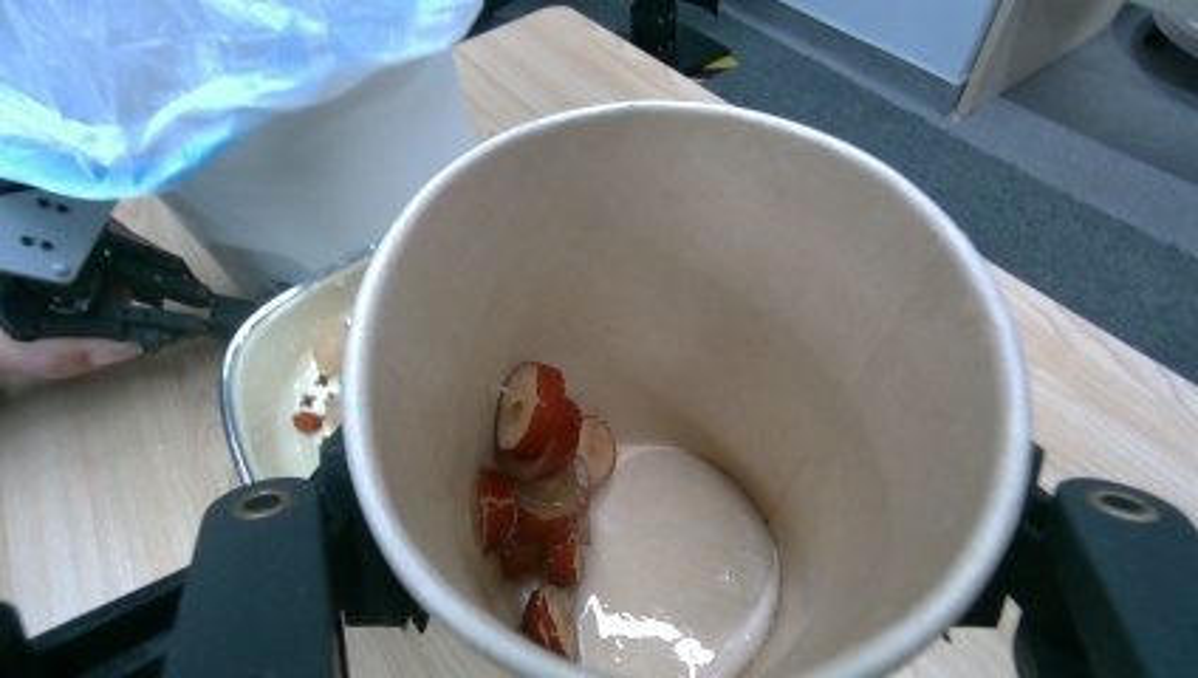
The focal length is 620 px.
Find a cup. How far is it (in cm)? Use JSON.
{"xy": [676, 247], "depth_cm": 12.3}
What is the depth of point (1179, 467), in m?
0.319
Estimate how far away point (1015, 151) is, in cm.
135.2
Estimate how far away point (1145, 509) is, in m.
0.063
